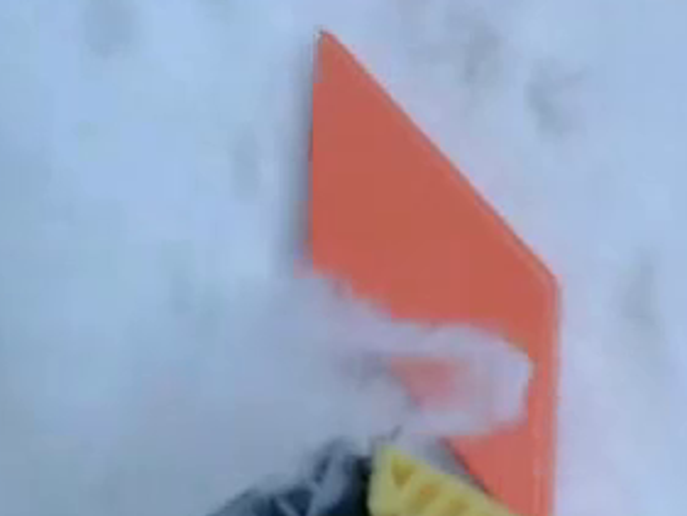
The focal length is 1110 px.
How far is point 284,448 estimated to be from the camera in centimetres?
14.6

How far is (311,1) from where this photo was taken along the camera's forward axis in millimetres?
157

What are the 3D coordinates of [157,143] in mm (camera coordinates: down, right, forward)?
(-16, -26, 159)

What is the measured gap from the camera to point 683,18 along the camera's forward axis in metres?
0.14

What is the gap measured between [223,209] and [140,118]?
19 mm

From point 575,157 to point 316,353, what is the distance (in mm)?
43

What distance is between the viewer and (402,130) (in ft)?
0.46

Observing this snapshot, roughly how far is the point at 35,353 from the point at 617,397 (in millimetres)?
80

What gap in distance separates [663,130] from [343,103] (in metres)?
0.04

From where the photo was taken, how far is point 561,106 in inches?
5.78

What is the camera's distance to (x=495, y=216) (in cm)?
13.6

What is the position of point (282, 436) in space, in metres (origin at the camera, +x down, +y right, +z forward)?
(0.023, -0.008, 0.147)

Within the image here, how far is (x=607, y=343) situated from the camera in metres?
0.14

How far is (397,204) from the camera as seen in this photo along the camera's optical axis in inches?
5.46

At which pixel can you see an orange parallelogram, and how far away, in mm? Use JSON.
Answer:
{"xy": [431, 282], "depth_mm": 136}
